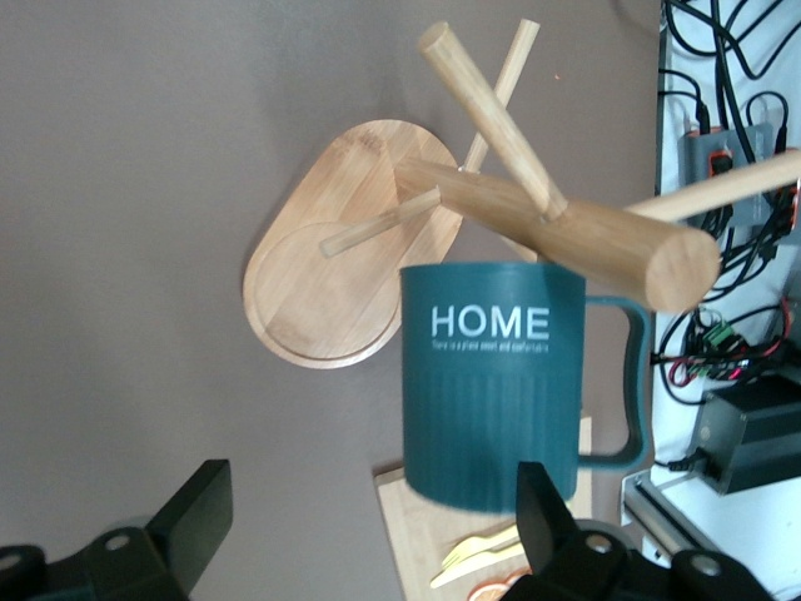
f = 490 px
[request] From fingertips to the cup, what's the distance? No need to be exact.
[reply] 0.05 m
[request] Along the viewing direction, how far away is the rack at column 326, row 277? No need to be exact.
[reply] 0.40 m
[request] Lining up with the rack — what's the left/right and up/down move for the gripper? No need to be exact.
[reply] 0.05 m to the left, 0.06 m up
